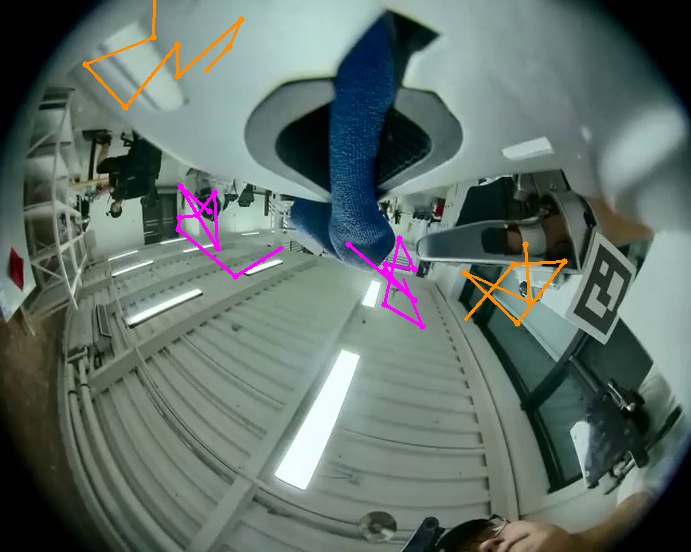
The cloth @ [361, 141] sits 0.06 m from the camera.
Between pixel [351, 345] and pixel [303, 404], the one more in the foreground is pixel [303, 404].
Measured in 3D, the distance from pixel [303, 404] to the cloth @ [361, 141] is 1.53 m.
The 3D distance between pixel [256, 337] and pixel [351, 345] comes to 1.23 m.
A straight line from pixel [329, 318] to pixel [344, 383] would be 1.40 m long.
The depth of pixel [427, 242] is 0.13 m.
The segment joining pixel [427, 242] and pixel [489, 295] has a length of 2.90 m.
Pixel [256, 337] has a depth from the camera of 1.86 m.
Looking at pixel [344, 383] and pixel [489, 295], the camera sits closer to pixel [344, 383].
